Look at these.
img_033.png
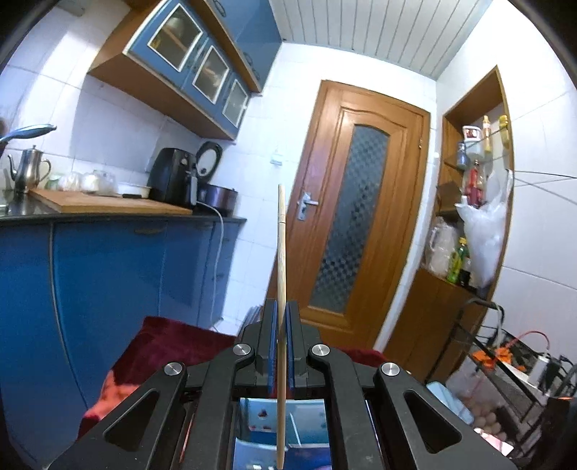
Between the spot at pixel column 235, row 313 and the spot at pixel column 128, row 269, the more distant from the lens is the spot at pixel column 235, row 313.
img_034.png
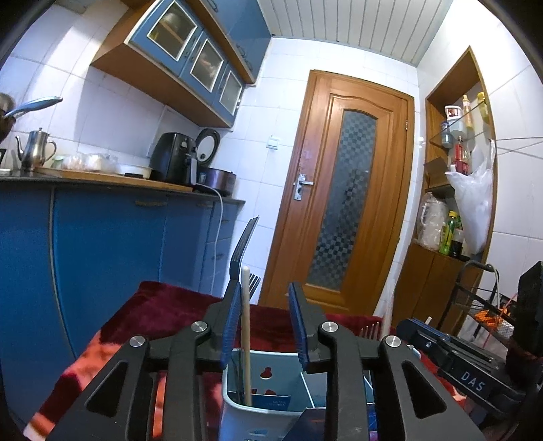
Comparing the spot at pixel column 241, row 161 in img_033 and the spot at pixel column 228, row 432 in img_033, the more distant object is the spot at pixel column 241, row 161 in img_033.
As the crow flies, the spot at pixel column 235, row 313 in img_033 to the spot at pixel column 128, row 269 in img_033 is 1.1 m.
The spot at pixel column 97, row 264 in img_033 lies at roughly 0.4 m from the camera.
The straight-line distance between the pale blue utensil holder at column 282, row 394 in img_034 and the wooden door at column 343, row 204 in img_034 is 1.3 m.
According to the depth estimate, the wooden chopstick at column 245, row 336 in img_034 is 0.1 m from the camera.
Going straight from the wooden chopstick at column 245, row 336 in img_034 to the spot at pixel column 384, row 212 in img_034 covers 1.4 m.
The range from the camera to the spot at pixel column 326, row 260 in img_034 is 1.4 m.
